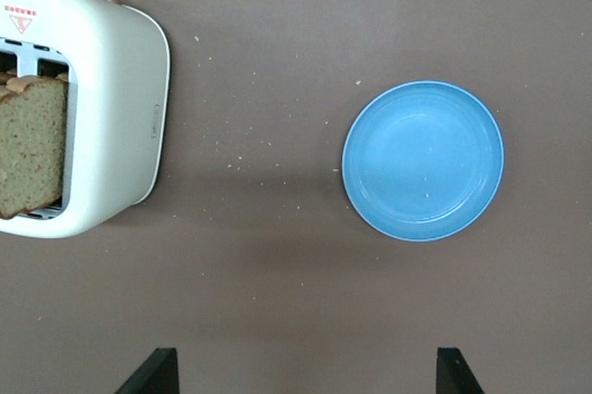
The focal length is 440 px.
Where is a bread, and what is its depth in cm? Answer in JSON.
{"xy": [18, 117], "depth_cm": 32.9}
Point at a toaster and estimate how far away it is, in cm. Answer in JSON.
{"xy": [37, 27], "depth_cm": 35.3}
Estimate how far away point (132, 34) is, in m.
0.42
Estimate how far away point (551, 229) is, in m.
0.58
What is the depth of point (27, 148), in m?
0.34
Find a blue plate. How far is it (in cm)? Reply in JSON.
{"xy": [421, 166], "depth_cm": 54.9}
